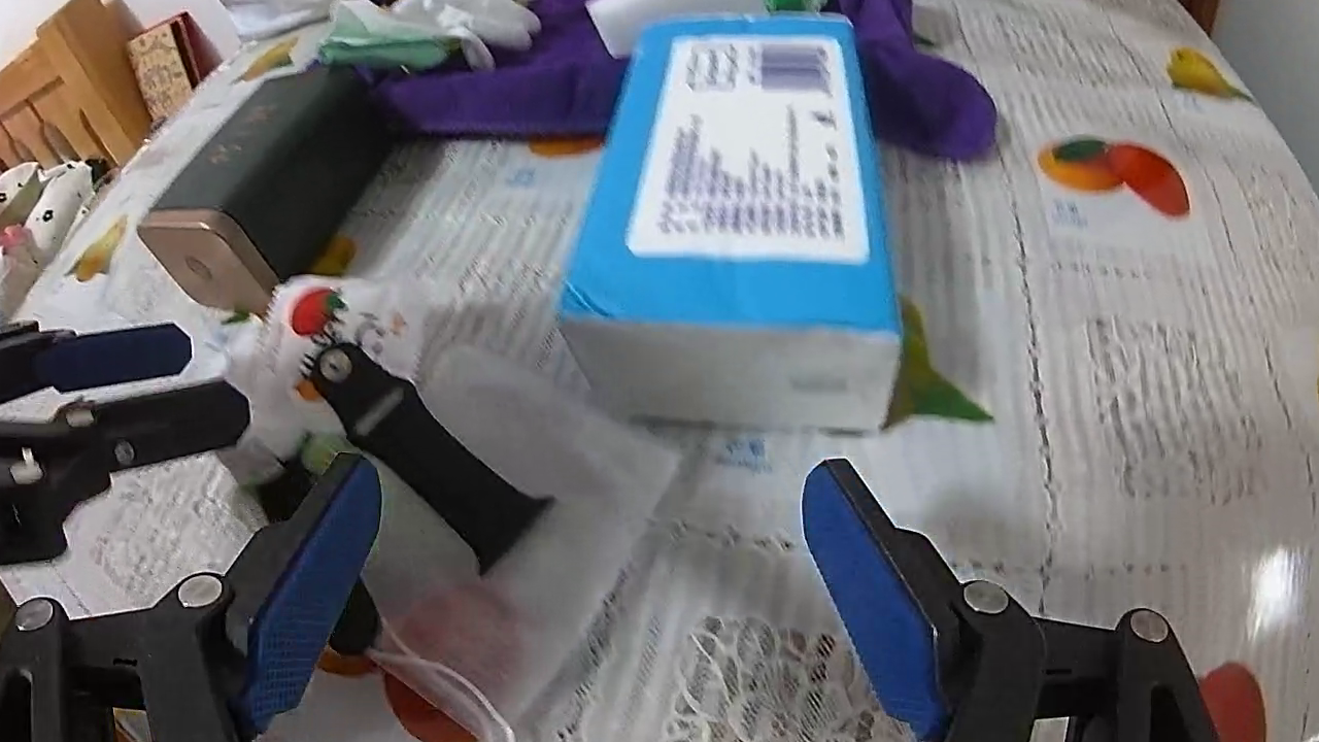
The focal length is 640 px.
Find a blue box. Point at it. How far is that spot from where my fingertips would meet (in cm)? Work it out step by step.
Where the fingertips would meet: at (596, 470), depth ≈ 12.9 cm
Blue box: at (741, 170), depth ≈ 17.9 cm
Ahead = object depth − fingertip depth = 17.9 − 12.9 = 5.0 cm
Right of the fingertips ≈ 4.3 cm
Down from the fingertips ≈ -7.3 cm
Straight-line distance = √(ahead² + right² + down²) = √(5.0² + 4.3² + (-7.3)²) = 9.8 cm
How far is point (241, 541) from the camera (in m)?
0.200
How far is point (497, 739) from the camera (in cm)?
14.4
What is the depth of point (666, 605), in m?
0.161
